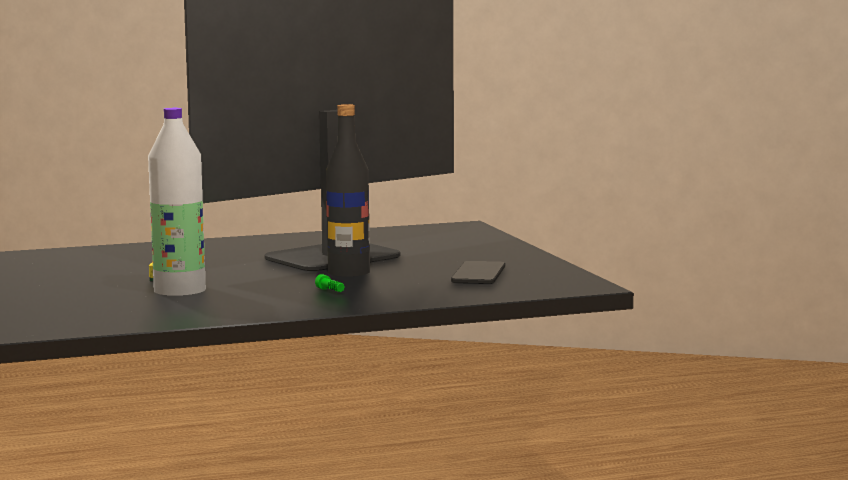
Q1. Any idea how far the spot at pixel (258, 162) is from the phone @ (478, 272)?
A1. 0.4 m.

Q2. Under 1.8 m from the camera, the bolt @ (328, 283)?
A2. Nope.

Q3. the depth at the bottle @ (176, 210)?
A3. 2.5 m.

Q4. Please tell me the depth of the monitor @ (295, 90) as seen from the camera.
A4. 2.7 m.

